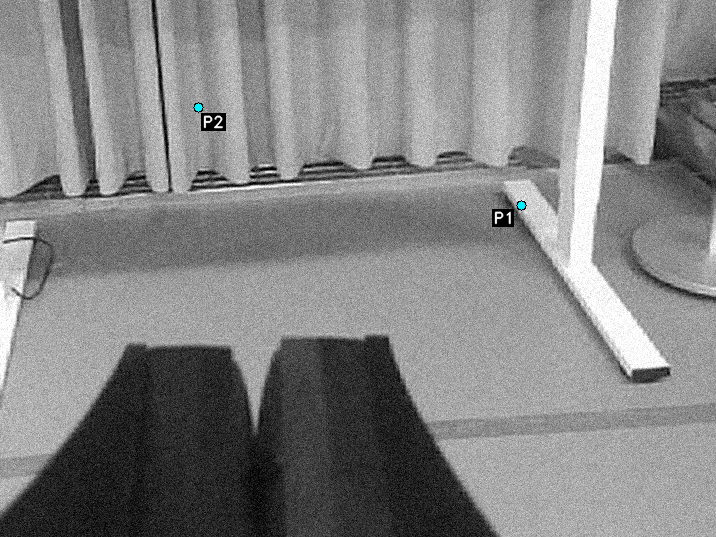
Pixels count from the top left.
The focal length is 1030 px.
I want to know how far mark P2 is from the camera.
2.13 m
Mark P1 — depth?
2.16 m
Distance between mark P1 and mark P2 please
0.70 m
